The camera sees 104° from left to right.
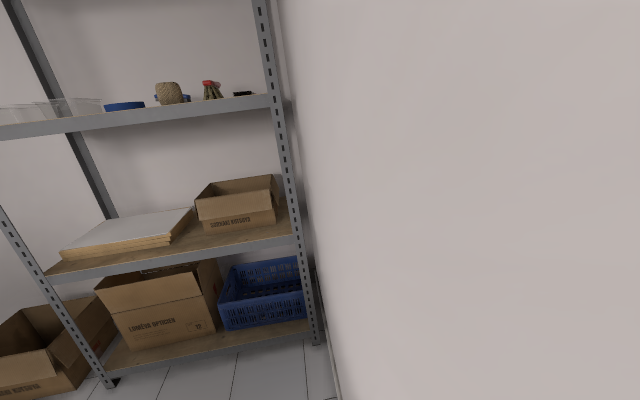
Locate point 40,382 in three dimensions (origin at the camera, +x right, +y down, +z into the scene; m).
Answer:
(-1.187, 0.775, 1.070)

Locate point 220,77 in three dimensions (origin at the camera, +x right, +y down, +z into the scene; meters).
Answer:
(-0.448, -0.551, 1.134)

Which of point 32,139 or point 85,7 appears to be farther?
point 32,139

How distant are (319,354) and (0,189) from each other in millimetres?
1660

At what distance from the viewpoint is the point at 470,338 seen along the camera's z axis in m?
0.07

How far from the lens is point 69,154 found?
3.805 feet

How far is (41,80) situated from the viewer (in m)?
1.02

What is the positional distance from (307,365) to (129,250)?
0.87 metres

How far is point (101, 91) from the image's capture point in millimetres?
1092

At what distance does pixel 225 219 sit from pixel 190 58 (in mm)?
721

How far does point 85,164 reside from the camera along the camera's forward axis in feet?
3.86

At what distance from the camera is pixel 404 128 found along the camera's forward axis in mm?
93

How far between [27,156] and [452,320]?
1.74m

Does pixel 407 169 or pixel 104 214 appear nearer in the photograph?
pixel 407 169

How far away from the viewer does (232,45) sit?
1.10 meters

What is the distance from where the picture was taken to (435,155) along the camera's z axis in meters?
0.08

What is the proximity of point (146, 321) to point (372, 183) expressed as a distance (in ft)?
4.42

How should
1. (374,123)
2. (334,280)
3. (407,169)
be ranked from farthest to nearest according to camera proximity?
(334,280)
(374,123)
(407,169)

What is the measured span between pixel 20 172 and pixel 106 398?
1079 millimetres

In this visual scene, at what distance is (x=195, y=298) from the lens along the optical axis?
1099 mm

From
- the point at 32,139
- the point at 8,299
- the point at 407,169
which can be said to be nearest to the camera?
the point at 407,169

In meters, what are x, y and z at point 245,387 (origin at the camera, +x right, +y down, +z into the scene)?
(-0.307, 0.772, 1.038)
